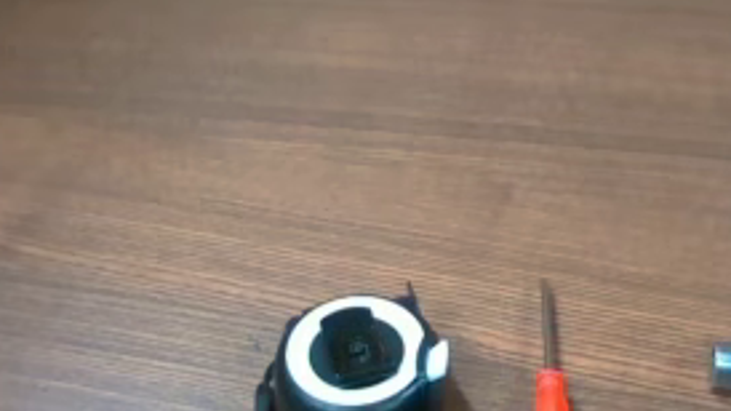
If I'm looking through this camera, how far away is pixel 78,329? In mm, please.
Estimated at 341 mm.

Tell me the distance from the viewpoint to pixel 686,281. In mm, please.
332 mm.

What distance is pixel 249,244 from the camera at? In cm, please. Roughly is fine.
Close to 37 cm.

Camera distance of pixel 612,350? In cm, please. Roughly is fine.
Depth: 31 cm.

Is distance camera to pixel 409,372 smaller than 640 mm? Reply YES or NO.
YES

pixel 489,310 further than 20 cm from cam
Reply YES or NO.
YES

